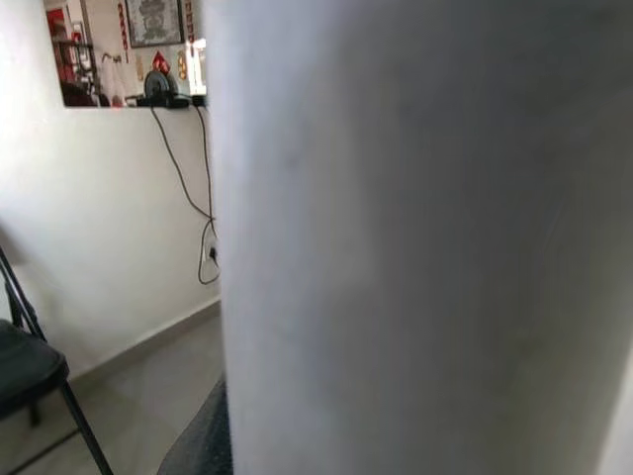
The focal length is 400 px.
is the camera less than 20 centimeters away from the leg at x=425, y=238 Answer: yes
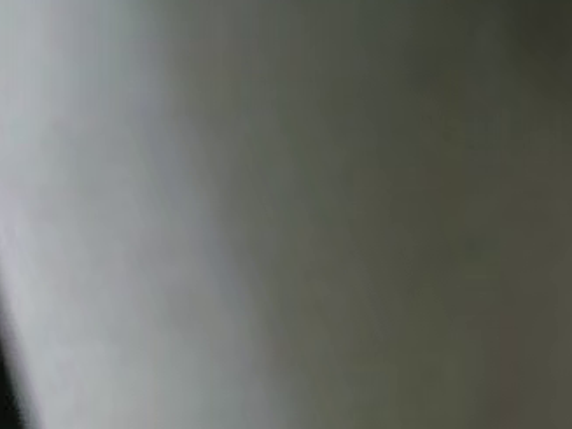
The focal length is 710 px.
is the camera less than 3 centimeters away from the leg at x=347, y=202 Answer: no
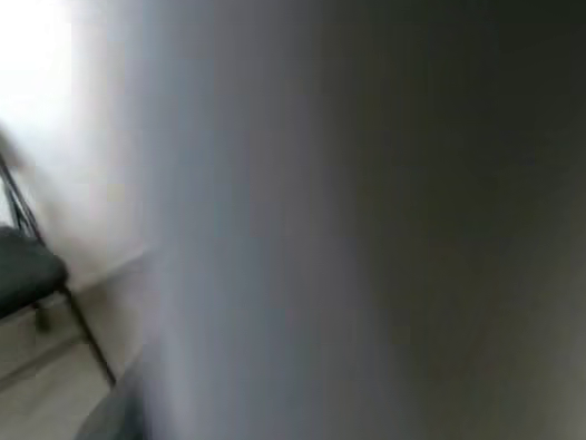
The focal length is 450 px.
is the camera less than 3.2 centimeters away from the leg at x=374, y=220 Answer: no
